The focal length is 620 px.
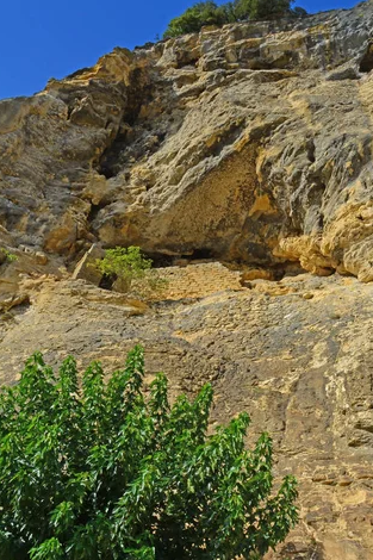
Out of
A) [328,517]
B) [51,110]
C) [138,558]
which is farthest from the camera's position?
[51,110]

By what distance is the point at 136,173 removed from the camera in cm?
1833

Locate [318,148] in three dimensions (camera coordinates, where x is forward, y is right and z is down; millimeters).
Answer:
(14345, 3059, -3044)

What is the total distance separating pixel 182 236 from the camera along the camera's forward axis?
17.0 m

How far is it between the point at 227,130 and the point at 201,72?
5269 mm

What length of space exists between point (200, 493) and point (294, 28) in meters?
18.8

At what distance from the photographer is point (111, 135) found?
2032 centimetres

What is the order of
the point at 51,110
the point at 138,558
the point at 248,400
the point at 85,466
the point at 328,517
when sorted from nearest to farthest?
the point at 138,558, the point at 85,466, the point at 328,517, the point at 248,400, the point at 51,110

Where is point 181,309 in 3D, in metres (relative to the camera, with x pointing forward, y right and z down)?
(12.86, -0.10, 0.60)

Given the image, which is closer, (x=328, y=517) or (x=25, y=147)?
(x=328, y=517)

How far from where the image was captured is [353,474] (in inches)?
293

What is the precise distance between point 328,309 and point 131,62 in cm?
1515

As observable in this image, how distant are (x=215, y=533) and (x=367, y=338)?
507 cm

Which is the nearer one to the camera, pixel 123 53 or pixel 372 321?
pixel 372 321

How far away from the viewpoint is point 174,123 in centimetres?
1948

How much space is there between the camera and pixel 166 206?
54.7 ft

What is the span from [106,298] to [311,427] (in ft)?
20.5

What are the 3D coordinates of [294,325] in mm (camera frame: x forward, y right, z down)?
(10696, 1877, 794)

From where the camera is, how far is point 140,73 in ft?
73.5

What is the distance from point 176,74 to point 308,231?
1011cm

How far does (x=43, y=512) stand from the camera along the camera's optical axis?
5009 millimetres

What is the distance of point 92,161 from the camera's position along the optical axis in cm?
1925
